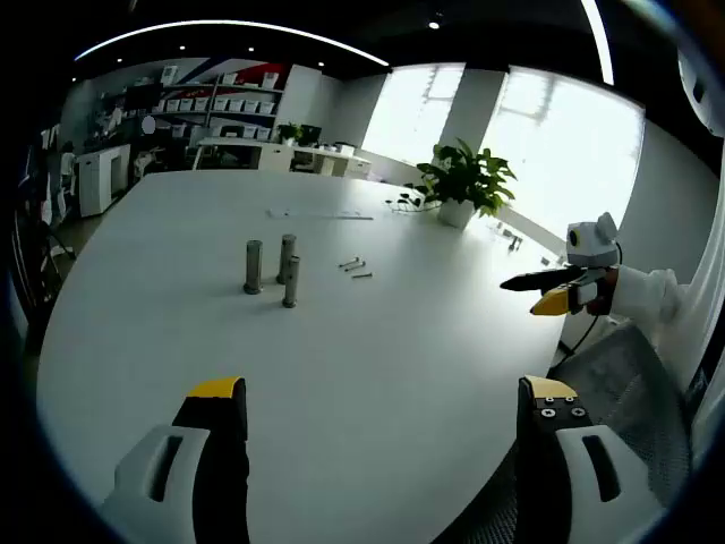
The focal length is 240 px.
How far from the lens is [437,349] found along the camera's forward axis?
285 mm

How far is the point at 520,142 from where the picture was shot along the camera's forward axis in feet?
6.216

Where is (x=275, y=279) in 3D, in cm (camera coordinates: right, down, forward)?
(-13.7, 0.3, 30.6)

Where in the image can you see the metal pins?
[284,257]

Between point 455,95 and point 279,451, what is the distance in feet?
11.336

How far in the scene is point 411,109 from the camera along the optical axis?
296.8 cm

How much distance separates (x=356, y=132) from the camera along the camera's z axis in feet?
13.108

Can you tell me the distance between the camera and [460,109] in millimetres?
2309

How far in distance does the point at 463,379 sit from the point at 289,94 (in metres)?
5.563

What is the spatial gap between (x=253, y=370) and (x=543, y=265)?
1.219 metres

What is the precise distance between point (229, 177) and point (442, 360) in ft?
2.842

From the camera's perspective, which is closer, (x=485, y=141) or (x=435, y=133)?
(x=485, y=141)

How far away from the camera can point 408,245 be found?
1.862ft

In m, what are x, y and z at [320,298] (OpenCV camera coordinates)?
(-0.073, 0.027, 0.303)

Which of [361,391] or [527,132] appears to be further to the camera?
[527,132]

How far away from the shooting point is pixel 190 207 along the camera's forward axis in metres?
0.409

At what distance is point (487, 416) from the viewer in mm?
208
